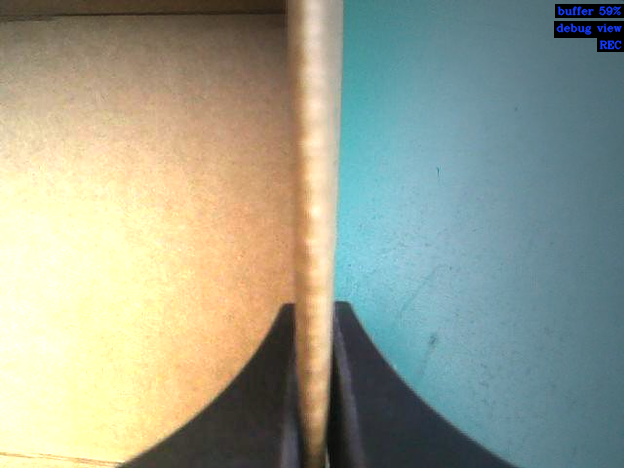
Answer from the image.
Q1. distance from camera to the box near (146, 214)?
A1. Approx. 17.4 cm

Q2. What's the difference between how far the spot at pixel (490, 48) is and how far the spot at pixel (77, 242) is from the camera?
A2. Approx. 28.0 cm

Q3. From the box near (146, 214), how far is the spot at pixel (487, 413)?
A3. Approx. 28.8 cm

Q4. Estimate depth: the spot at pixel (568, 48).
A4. Approx. 44.2 cm

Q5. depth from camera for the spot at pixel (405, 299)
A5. Approx. 38.7 cm

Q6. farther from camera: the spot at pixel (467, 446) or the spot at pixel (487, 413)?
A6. The spot at pixel (487, 413)

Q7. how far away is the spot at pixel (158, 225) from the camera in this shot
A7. Approx. 17.4 cm

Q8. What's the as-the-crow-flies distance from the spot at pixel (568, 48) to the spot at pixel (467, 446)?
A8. Approx. 46.8 cm

